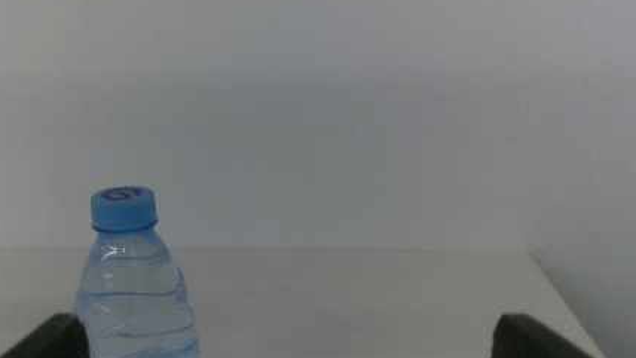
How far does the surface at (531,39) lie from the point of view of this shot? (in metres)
I'd estimate 0.613 metres.
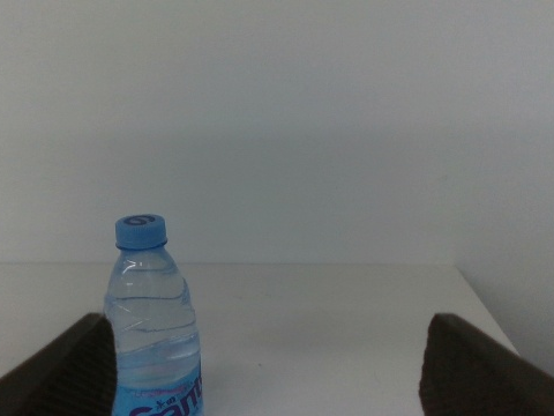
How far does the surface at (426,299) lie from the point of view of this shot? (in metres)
I'd estimate 0.588 metres.
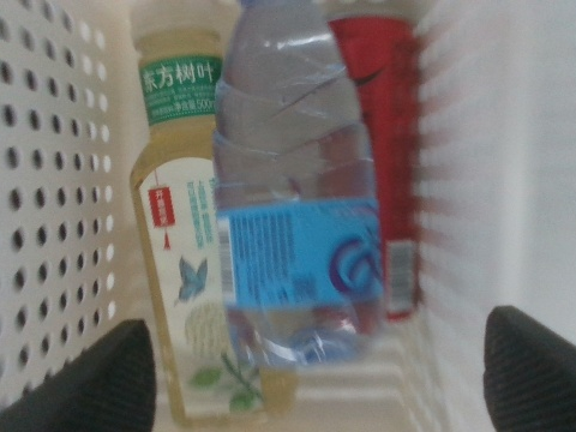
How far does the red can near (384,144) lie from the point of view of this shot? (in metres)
I'd estimate 0.243 metres.
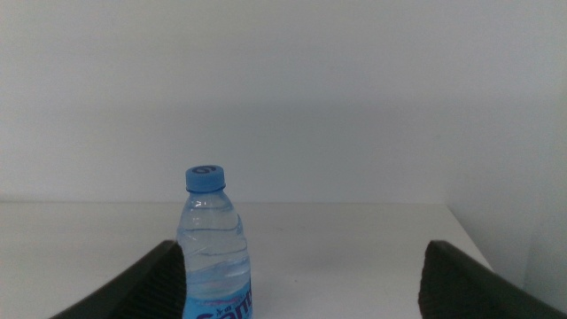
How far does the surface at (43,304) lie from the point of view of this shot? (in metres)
I'd estimate 0.421 metres.
